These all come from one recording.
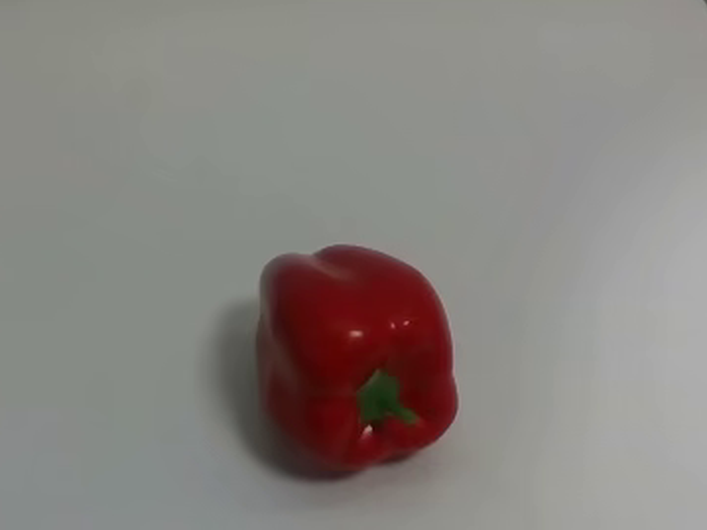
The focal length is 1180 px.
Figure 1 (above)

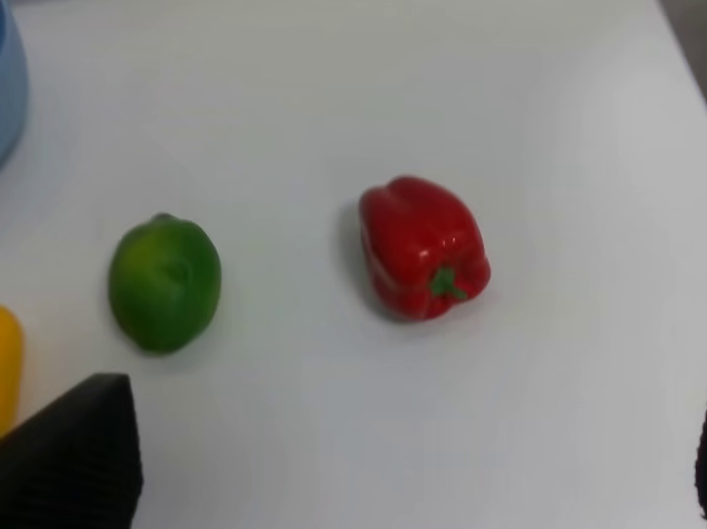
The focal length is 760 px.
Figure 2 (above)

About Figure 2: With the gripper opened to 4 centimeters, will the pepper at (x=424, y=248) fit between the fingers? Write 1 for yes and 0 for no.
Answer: 0
